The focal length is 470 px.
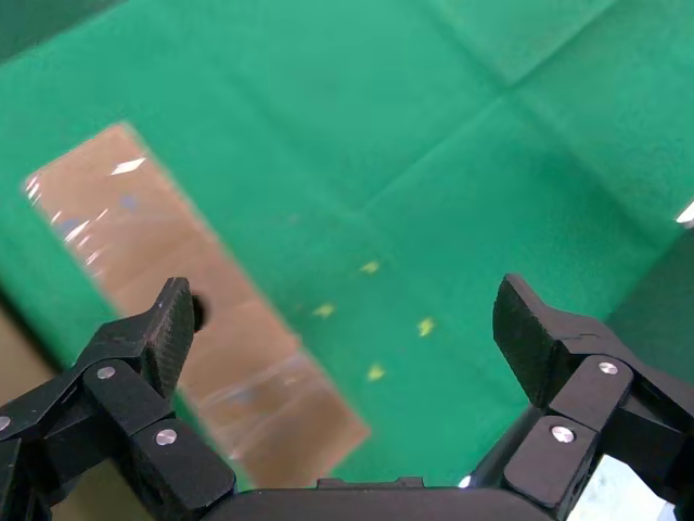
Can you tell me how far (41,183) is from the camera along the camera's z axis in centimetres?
19.3

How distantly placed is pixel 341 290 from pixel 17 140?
1.067 feet

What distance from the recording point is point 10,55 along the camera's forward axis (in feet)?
1.35

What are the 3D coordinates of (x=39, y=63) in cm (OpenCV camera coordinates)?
(-28.6, -18.4, 41.8)

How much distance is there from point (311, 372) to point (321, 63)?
1.272ft

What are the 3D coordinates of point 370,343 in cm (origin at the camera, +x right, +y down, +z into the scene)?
(2.2, 8.1, 46.2)

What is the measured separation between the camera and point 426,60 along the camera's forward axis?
21.04 inches

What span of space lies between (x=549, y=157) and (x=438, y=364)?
0.27 meters

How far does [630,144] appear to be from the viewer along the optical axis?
59.1 cm

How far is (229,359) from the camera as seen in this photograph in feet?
0.65

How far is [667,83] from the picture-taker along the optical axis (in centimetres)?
62.6

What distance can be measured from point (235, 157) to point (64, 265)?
0.18 m

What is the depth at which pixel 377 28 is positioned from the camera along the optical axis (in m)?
0.52

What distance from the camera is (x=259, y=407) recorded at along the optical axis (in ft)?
0.65

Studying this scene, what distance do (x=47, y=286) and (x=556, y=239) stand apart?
51.5cm

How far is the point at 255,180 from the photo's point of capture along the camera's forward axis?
456 millimetres

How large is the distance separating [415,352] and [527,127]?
0.955 feet

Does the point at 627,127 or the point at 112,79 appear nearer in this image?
the point at 112,79

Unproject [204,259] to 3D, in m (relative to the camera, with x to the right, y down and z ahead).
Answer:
(-0.063, 0.000, 0.204)
